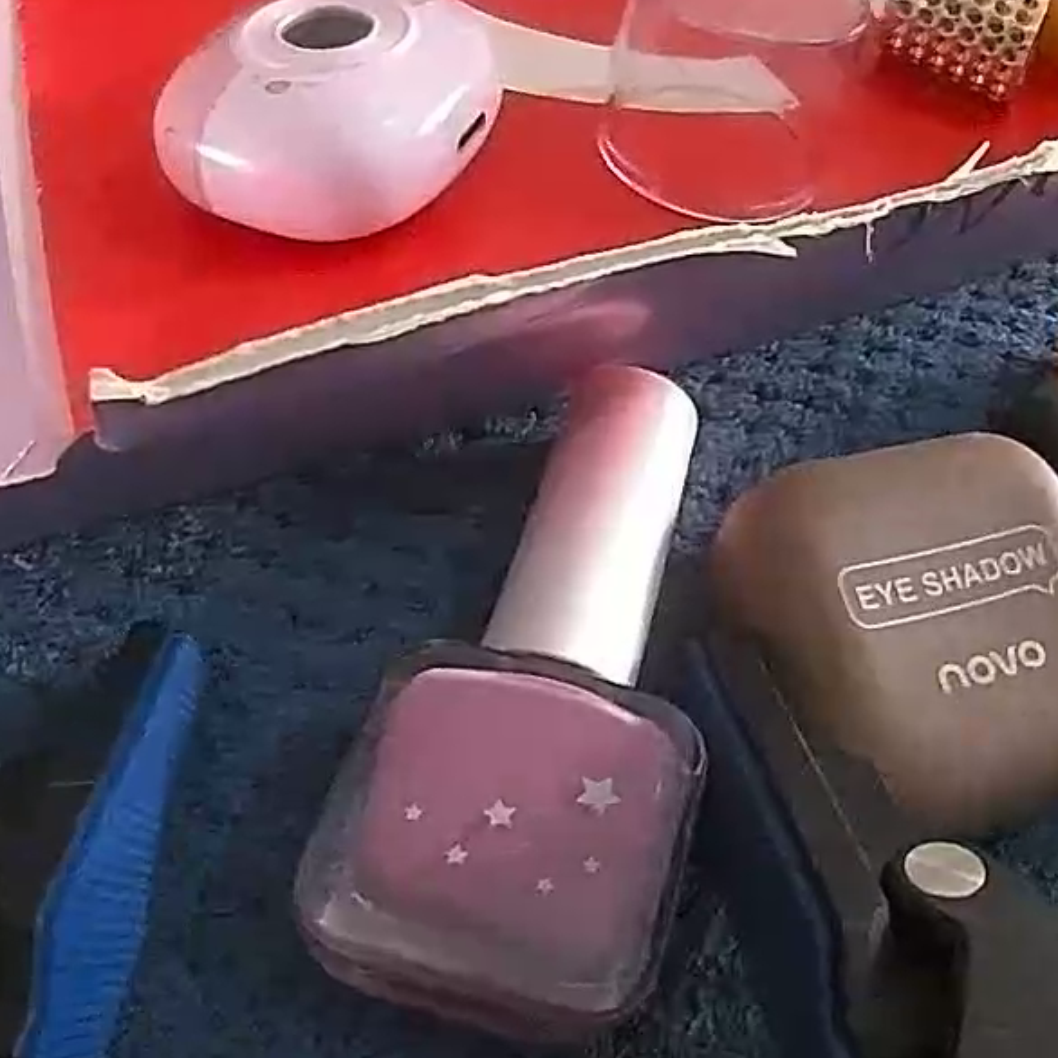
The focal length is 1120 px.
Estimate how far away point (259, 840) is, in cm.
11.0
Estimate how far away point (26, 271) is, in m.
0.158
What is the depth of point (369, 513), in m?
0.136
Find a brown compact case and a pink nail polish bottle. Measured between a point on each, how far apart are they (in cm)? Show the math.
Brown compact case: at (937, 620), depth: about 10.9 cm
Pink nail polish bottle: at (506, 824), depth: about 9.5 cm
Difference in the image plane: about 5.0 cm
Depth difference = 10.9 - 9.5 = 1.4 cm
Straight-line distance = sqrt(difference in the image plane^2 + depth difference^2) = sqrt(5.0^2 + 1.4^2) = 5.2 cm
